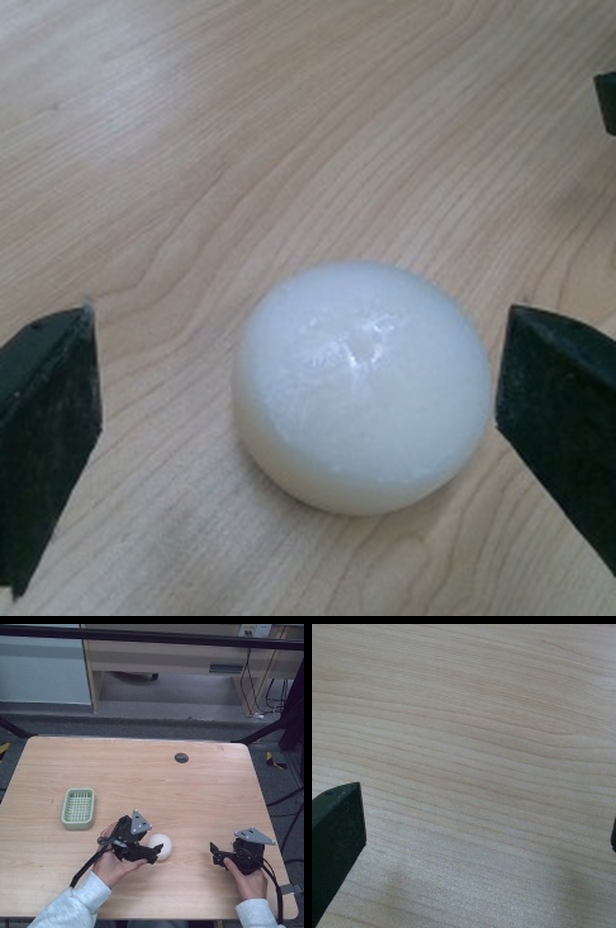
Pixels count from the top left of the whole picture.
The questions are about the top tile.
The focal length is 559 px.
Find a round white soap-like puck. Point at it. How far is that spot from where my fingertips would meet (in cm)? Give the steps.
Where the fingertips would meet: pixel (289, 345), depth ≈ 11.4 cm
Round white soap-like puck: pixel (363, 383), depth ≈ 13.2 cm
Forward = object depth − fingertip depth = 13.2 − 11.4 = 1.8 cm
Right of the fingertips ≈ 1.9 cm
Down from the fingertips ≈ 1.0 cm
Straight-line distance = √(forward² + right² + down²) = √(1.8² + 1.9² + 1.0²) = 2.8 cm
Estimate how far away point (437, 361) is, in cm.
13.5
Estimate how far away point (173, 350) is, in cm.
17.9
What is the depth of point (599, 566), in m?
0.144
